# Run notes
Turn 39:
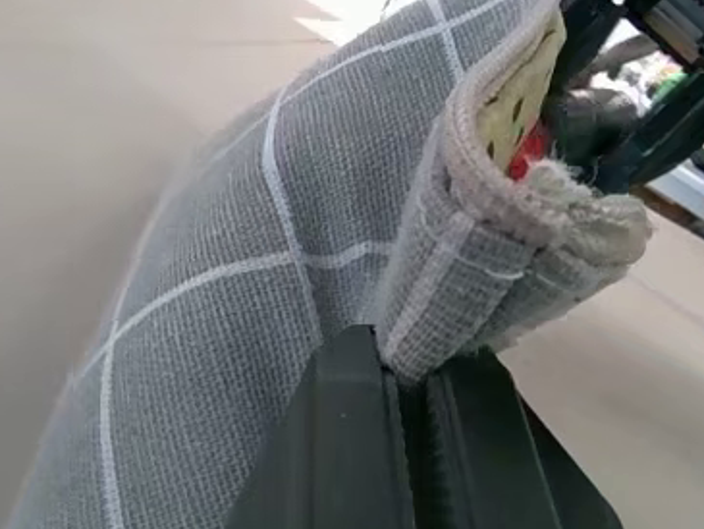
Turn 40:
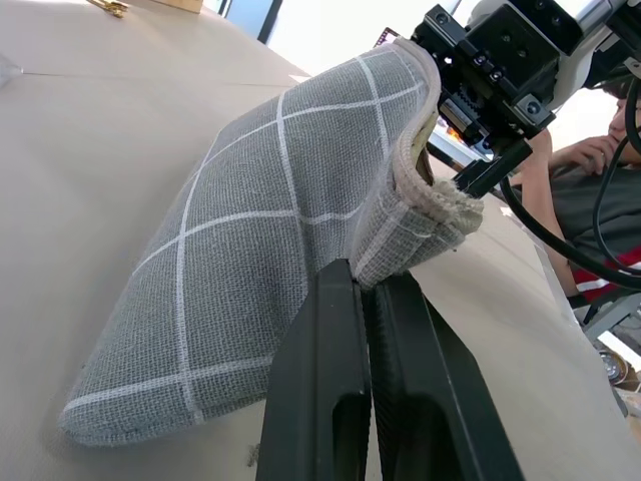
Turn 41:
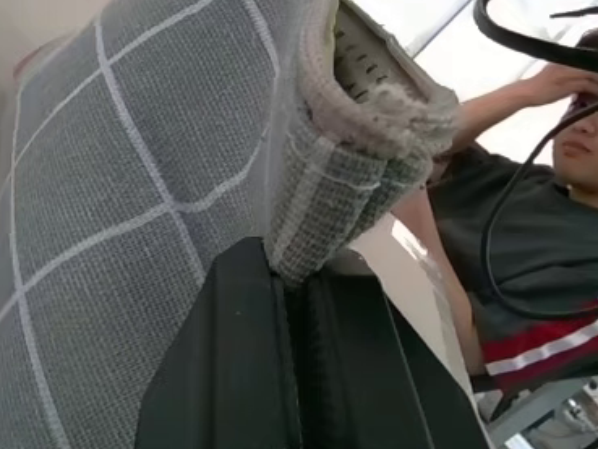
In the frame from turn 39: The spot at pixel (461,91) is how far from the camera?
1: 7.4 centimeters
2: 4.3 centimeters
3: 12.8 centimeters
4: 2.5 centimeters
1

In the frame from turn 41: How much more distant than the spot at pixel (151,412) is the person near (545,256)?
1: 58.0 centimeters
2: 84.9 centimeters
2

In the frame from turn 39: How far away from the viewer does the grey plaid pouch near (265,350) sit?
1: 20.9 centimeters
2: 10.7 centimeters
2

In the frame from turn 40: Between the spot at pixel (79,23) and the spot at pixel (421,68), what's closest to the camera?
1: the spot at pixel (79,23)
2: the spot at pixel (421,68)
2

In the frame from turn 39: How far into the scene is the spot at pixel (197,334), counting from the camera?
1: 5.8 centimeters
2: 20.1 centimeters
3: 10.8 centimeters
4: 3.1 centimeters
3

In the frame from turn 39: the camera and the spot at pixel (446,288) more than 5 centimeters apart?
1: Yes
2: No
1

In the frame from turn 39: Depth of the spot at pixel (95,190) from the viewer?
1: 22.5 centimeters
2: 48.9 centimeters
1

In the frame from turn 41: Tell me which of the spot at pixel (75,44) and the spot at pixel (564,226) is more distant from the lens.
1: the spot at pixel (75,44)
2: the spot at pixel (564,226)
2

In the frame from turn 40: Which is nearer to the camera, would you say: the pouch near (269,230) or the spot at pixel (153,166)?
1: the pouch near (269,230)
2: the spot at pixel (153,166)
1

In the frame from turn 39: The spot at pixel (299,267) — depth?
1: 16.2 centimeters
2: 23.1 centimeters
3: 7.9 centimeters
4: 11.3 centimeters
4

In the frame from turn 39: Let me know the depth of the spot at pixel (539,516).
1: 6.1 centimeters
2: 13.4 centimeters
1

